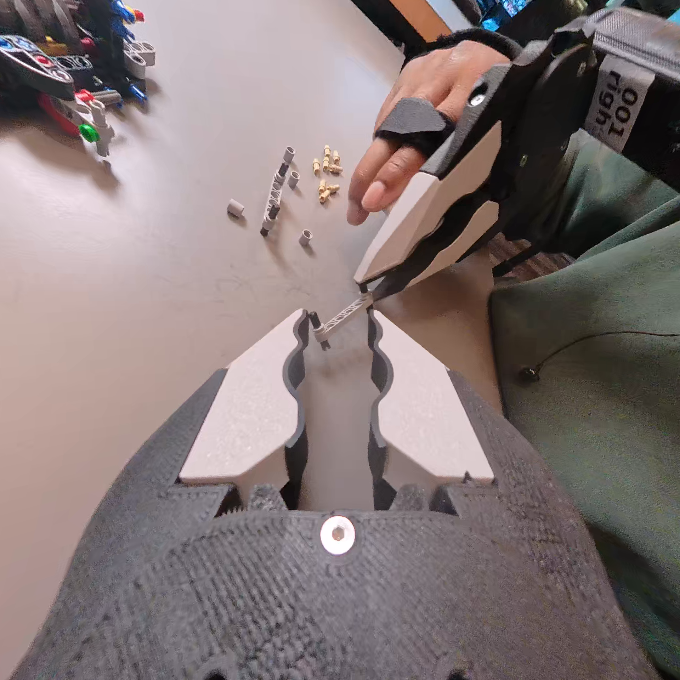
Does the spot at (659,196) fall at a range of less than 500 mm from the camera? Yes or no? yes
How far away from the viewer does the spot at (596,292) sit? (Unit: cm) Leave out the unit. 23.5
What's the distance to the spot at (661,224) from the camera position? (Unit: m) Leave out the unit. 0.241
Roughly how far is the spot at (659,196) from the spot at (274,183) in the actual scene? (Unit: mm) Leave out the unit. 344
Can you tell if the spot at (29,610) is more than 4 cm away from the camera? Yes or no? yes
